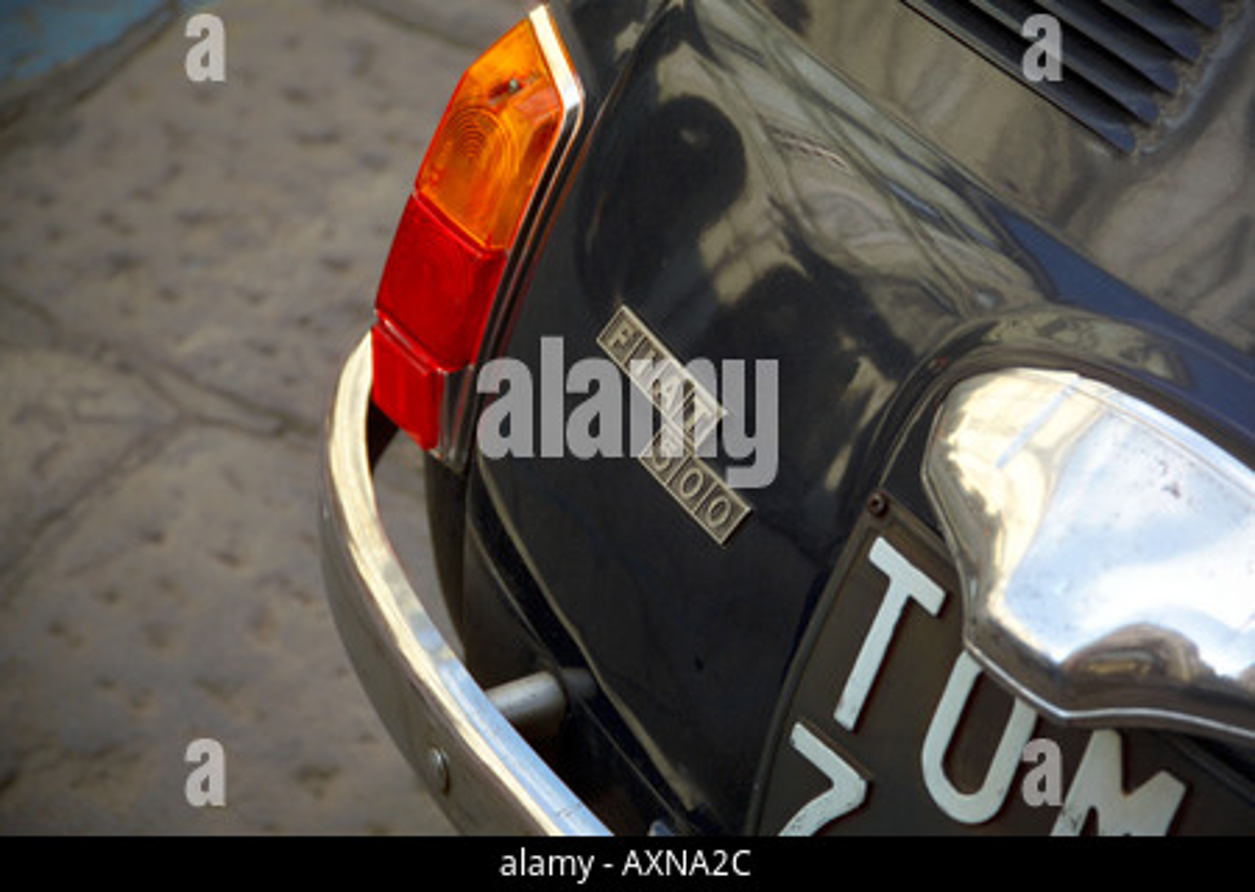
What's the camera depth reading for the orange turn signal lens at (464, 221)?
(a) 26.4 centimetres
(b) 50.7 centimetres
(c) 97.5 centimetres
Answer: (c)
57 centimetres: is the chrome emblem farther than that from the camera?
(a) No
(b) Yes
Answer: (b)
Depth to pixel (932, 321), please.
(a) 469.5 centimetres
(b) 83.3 centimetres
(c) 263.9 centimetres
(d) 148.3 centimetres
Answer: (b)
